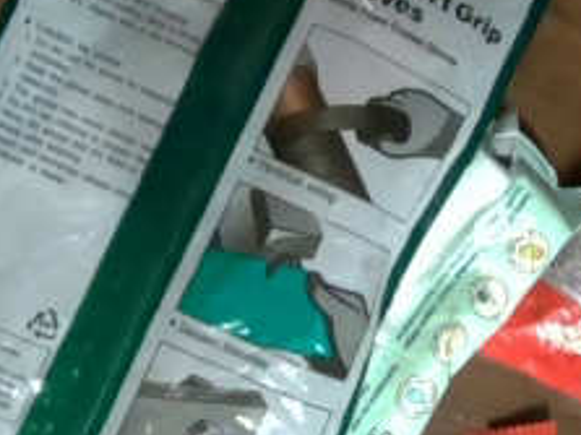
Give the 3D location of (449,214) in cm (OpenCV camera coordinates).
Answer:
(4.7, -0.1, 24.5)

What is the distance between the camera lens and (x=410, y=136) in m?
0.232

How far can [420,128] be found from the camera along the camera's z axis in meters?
0.233

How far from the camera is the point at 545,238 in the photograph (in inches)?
9.85

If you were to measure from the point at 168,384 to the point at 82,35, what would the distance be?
98 mm

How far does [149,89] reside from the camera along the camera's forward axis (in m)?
0.236

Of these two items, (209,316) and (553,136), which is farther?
(553,136)

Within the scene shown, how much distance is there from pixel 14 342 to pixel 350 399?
0.302ft

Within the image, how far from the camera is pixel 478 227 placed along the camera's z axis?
24.8 cm

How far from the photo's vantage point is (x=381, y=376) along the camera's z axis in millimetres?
248

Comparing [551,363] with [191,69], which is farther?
[551,363]

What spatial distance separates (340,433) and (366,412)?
0.048 ft

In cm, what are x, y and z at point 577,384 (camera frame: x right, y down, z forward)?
(9.4, 5.5, 27.0)

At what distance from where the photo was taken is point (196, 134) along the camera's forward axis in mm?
234

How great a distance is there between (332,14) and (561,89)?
93 millimetres

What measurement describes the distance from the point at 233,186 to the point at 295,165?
18 mm

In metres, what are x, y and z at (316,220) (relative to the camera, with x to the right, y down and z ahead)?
(0.008, 0.001, 0.230)

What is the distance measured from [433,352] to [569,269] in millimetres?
51

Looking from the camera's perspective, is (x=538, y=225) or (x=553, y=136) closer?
(x=538, y=225)

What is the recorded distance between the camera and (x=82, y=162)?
0.774ft

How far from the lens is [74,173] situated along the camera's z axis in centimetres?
23.6
